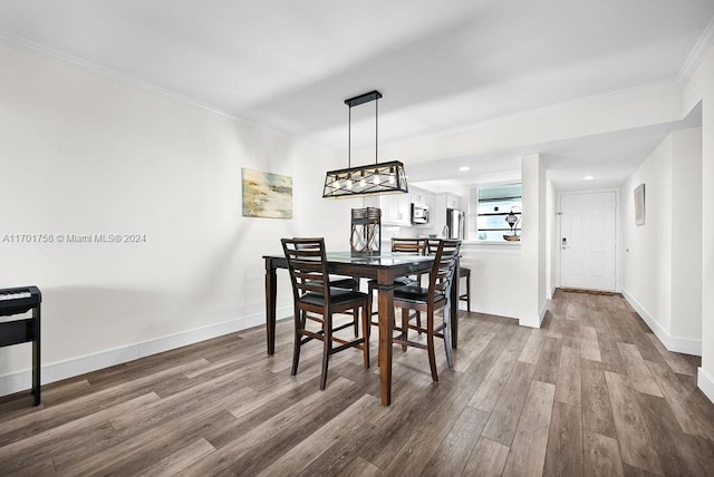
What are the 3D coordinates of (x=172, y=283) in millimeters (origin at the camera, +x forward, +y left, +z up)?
(2936, 1734, -424)

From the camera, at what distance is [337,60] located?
7.79 feet

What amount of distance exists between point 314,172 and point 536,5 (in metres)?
3.12

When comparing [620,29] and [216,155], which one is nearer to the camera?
[620,29]

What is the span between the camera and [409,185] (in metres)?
6.13

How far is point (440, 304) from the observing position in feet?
8.13

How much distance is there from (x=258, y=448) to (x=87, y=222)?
2.17m

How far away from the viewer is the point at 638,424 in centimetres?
177

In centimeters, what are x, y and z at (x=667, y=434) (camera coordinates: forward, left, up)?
(168, -167, -105)

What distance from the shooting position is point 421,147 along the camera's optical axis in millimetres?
4141

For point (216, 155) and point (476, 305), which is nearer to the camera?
point (216, 155)

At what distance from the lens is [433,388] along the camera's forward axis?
219cm

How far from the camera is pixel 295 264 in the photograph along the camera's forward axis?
7.79 feet

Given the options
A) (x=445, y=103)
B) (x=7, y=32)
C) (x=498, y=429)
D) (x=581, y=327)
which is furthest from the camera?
(x=581, y=327)

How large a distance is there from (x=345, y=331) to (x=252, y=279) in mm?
1229

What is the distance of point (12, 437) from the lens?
166 cm

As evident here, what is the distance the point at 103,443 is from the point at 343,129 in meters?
3.50

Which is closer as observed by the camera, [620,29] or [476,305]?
[620,29]

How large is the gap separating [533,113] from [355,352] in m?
3.02

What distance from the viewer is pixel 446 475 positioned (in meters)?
1.40

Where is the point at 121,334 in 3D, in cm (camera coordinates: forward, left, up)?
(261, 197, -81)

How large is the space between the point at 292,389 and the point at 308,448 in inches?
24.7

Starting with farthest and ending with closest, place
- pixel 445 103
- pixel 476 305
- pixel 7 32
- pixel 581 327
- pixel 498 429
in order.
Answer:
pixel 476 305 > pixel 581 327 > pixel 445 103 > pixel 7 32 > pixel 498 429
